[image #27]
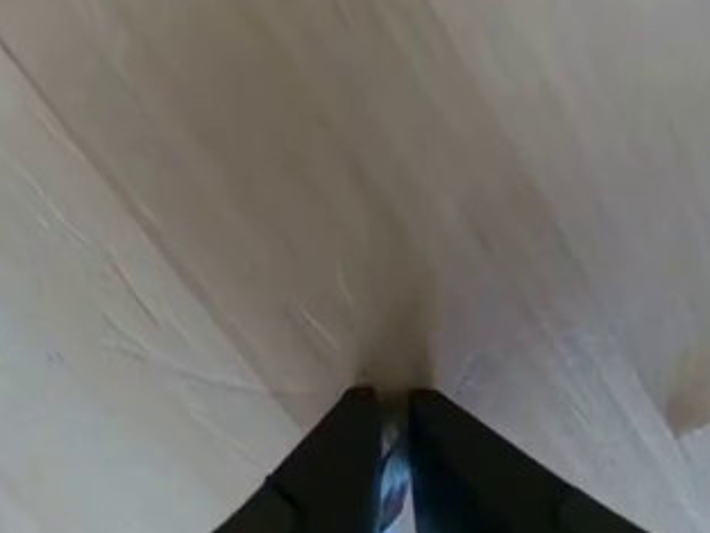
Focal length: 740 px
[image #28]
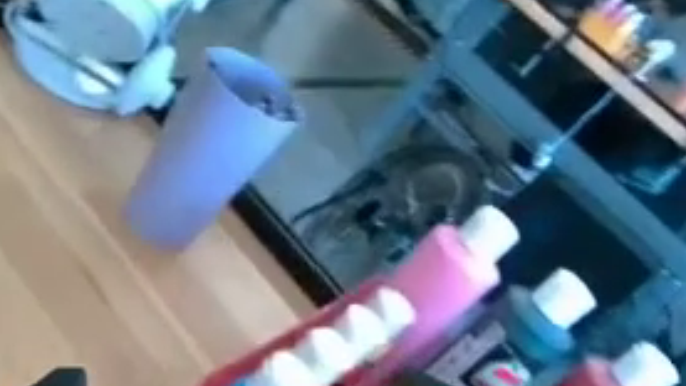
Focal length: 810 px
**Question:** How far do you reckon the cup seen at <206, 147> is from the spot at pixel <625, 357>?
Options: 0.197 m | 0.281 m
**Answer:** 0.281 m

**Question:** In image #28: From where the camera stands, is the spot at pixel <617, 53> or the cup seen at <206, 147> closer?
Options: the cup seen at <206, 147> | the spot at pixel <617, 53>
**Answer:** the cup seen at <206, 147>

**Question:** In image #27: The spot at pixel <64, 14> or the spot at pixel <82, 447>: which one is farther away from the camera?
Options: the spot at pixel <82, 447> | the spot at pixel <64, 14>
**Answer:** the spot at pixel <82, 447>

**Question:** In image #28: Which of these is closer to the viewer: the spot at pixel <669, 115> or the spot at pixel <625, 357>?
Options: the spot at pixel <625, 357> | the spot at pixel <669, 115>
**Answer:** the spot at pixel <625, 357>

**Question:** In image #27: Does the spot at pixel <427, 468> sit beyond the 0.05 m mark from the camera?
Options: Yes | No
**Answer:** Yes

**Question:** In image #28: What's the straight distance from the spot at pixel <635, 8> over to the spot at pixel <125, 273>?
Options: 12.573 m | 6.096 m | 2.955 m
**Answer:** 2.955 m

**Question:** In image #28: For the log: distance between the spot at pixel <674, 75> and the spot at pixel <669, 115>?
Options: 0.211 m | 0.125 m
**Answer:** 0.211 m

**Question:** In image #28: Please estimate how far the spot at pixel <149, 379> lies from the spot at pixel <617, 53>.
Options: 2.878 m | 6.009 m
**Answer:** 2.878 m

